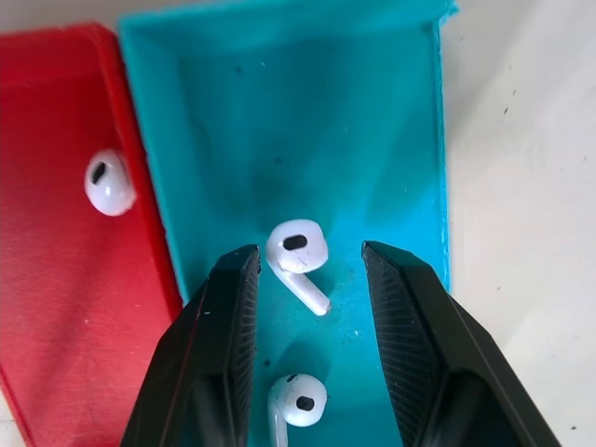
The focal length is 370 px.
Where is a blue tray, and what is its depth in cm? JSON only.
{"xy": [372, 122], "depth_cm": 10.6}
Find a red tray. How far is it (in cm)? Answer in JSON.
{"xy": [47, 308], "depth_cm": 11.4}
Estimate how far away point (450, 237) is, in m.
0.117
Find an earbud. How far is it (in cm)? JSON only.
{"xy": [296, 254], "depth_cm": 9.6}
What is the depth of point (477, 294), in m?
0.123
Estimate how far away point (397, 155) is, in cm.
10.9
